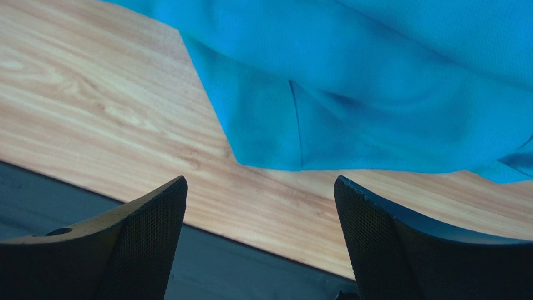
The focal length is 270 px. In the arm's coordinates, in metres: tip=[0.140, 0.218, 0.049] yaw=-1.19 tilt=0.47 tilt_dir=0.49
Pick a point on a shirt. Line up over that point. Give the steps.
Shirt: pixel (375, 93)
Going straight down, the gripper lands at: (266, 150)
Gap right in the image ≈ 0.061 m
Gap up in the image ≈ 0.045 m
Image right, in the arm's axes = (cos(yaw), sin(yaw)) = (cos(-1.19), sin(-1.19)) = (0.372, -0.928)
Image up, in the arm's axes = (-sin(yaw), cos(yaw)) = (0.928, 0.372)
Move = gap right × image right + gap up × image up = 0.061 × (0.372, -0.928) + 0.045 × (0.928, 0.372) = (0.064, -0.040) m
Goal = tip + move = (0.140, 0.218) + (0.064, -0.040) = (0.204, 0.178) m
Distance to move = √(0.064² + (-0.040)²) = 0.075 m
Lined up before moving (within 0.02 m)? 0.075 ≥ 0.02, so no
